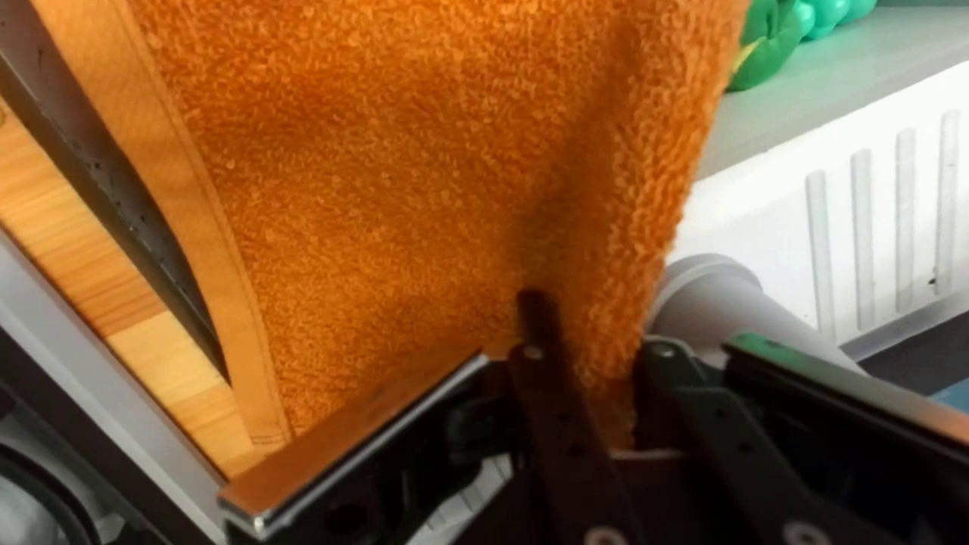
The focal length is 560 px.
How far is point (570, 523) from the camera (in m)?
0.071
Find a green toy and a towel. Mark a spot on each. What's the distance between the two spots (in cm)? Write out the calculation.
Green toy: pixel (785, 21), depth ≈ 21.6 cm
Towel: pixel (442, 144), depth ≈ 14.5 cm
Offset across the image ≈ 14.3 cm
Depth offset = 21.6 - 14.5 = 7.1 cm
Total distance = sqrt(offset across the image^2 + depth offset^2) = sqrt(14.3^2 + 7.1^2) = 16.0 cm
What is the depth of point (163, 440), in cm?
17.2
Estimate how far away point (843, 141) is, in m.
0.187
